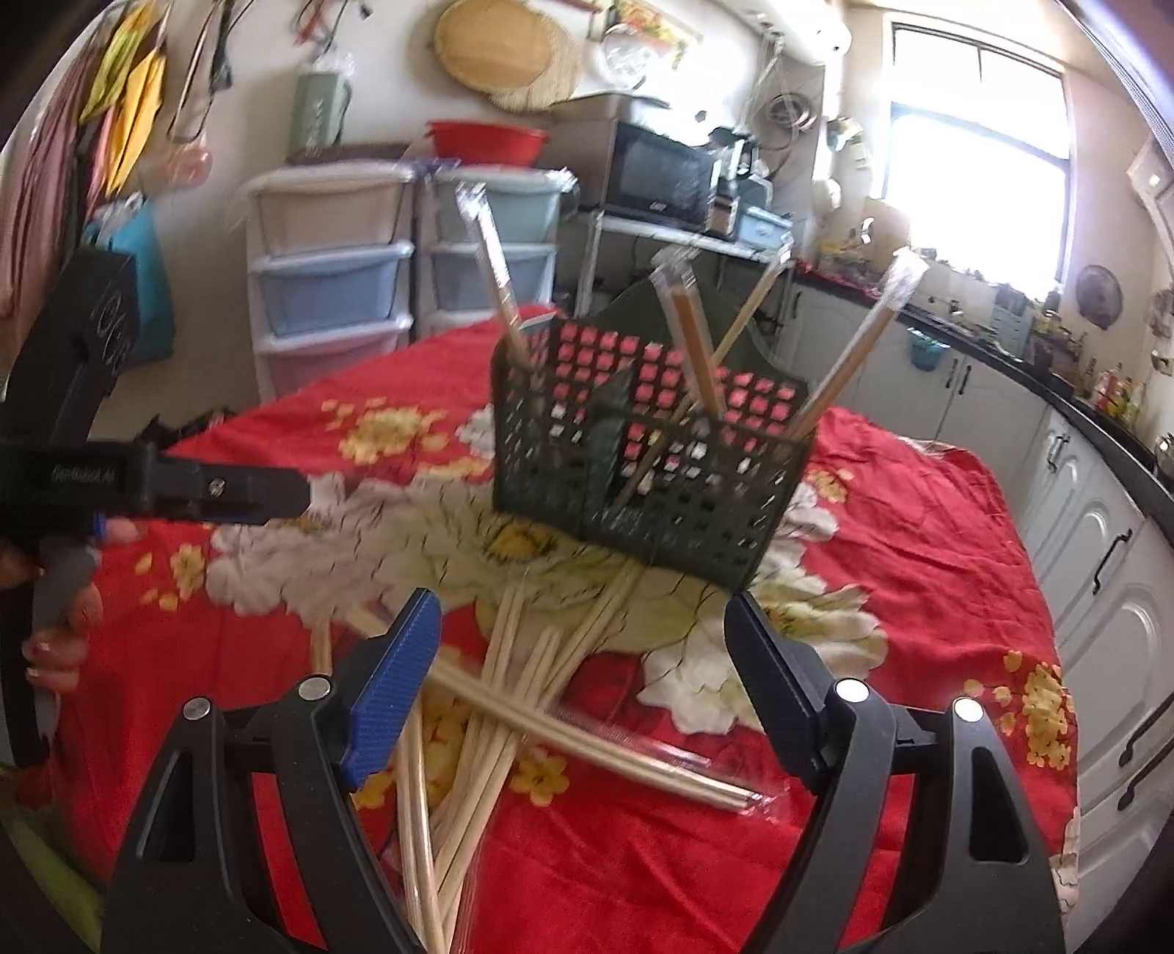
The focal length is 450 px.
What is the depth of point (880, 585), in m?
0.262
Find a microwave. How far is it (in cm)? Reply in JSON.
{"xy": [633, 170], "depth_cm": 95.7}
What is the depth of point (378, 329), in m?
0.827
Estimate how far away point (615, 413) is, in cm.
23.0
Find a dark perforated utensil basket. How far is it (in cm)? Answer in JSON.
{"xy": [577, 419], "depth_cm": 24.2}
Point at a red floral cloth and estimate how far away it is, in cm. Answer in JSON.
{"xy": [605, 862], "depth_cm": 12.3}
